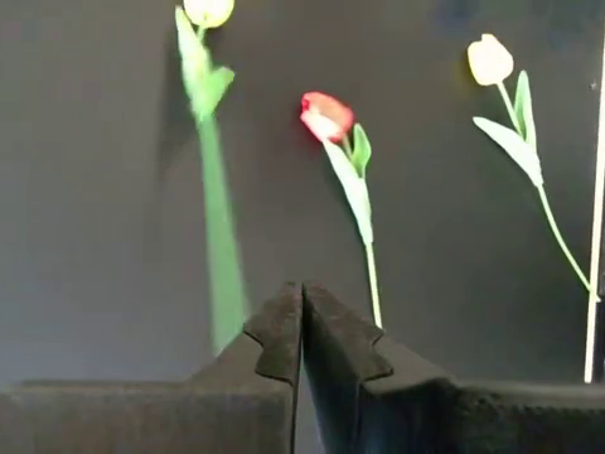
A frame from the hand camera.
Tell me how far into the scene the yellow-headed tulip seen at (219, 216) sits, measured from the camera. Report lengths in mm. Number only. 318
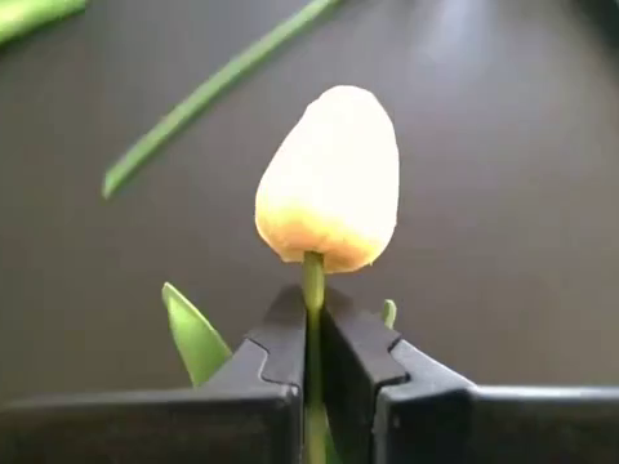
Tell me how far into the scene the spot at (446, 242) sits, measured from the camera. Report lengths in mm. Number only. 216
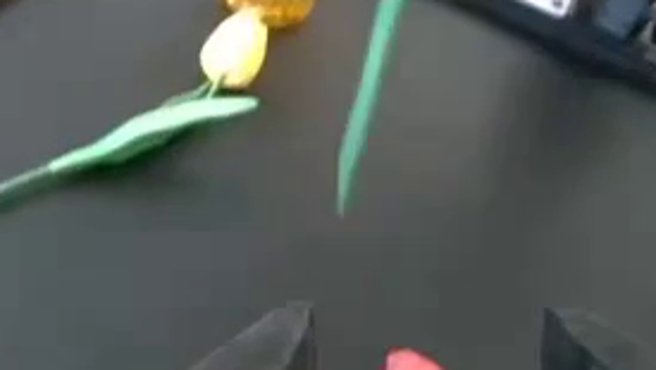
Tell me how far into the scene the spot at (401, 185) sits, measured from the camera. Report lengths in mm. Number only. 443
